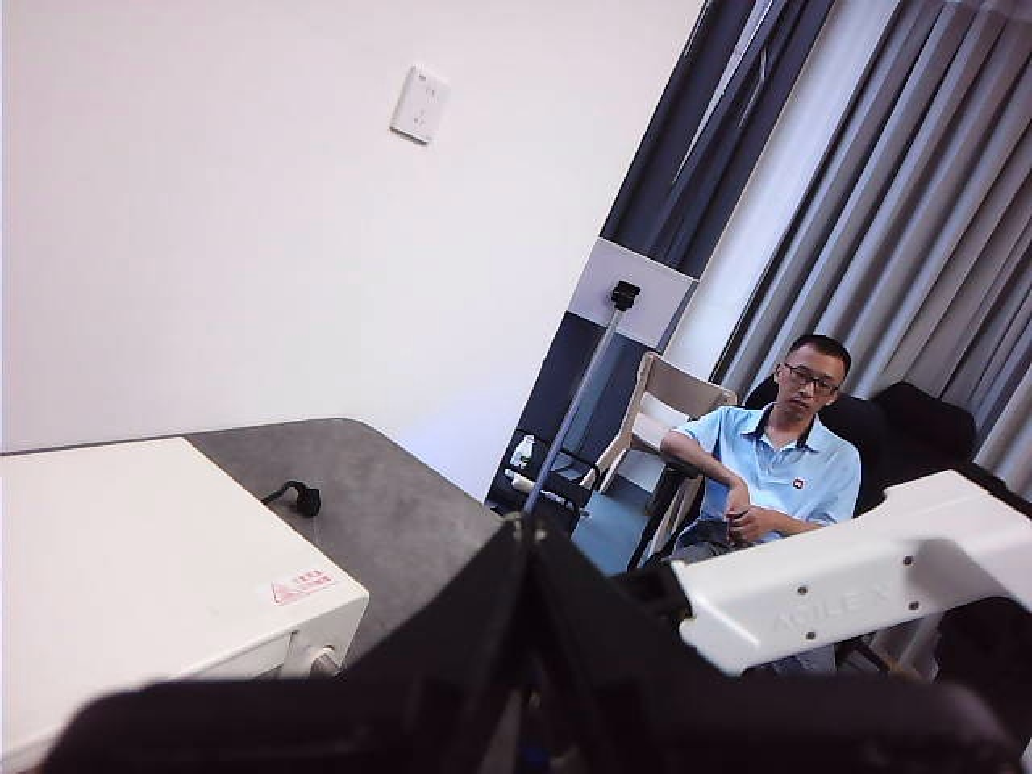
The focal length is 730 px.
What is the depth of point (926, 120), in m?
3.099
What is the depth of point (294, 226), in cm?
94.8
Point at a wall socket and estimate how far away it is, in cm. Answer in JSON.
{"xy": [424, 92], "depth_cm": 103.1}
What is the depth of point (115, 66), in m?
0.675
